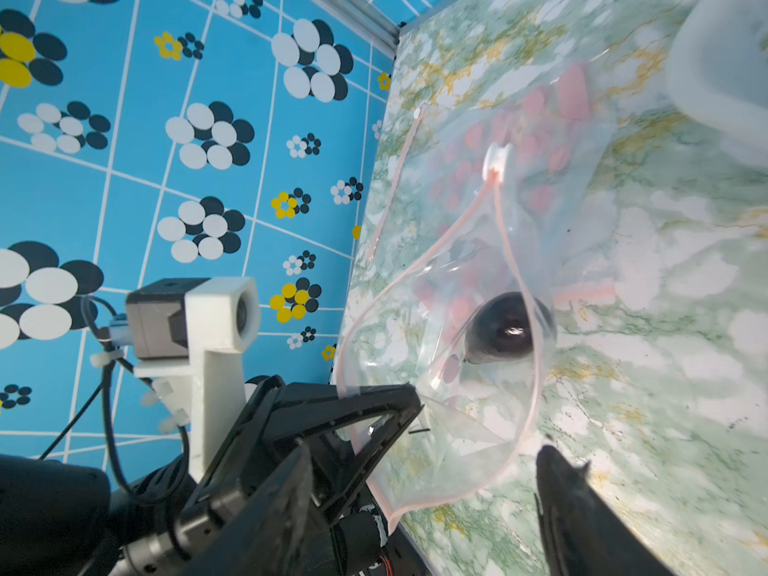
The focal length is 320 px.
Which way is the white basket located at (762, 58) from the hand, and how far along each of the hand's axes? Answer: Right 19.0 centimeters / up 11.2 centimeters / forward 14.9 centimeters
